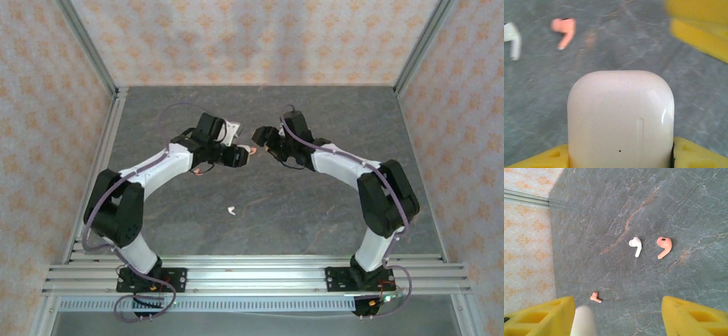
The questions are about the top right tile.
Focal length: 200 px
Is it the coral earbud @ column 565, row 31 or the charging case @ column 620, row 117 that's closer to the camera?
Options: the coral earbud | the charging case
the charging case
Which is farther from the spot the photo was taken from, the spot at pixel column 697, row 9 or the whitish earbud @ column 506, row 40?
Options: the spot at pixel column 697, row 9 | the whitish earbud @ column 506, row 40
the whitish earbud @ column 506, row 40
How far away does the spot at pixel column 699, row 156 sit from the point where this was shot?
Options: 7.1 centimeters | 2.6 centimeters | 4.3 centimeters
7.1 centimeters
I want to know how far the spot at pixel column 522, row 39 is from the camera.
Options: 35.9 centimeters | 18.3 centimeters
18.3 centimeters
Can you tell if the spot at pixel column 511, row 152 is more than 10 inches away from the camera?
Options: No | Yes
No
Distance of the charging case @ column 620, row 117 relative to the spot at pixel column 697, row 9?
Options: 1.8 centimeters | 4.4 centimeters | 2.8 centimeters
4.4 centimeters
